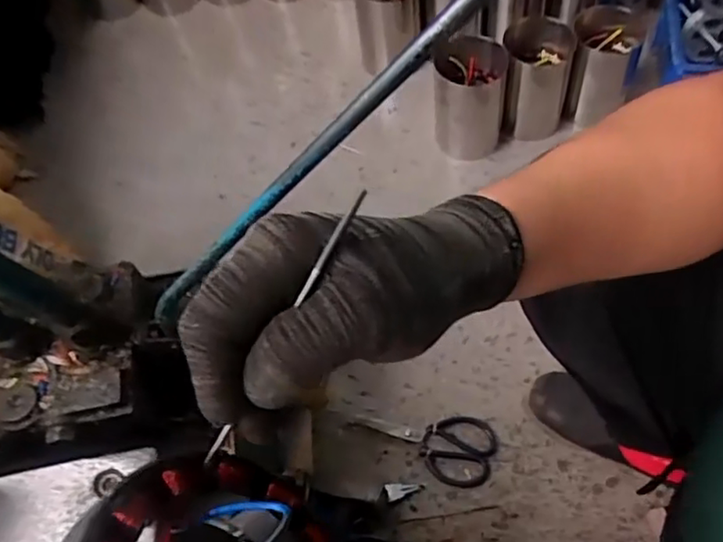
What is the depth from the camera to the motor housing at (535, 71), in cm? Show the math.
Edges: (539, 16), (539, 140)
Real size across the view ≈ 22.2 cm
Apparent size = 140 - 16 = 124 px
Focal length ≈ 620 px
Distance = focal length × real size / apparent size = 620 × 22.2 / 124 = 111.0 cm
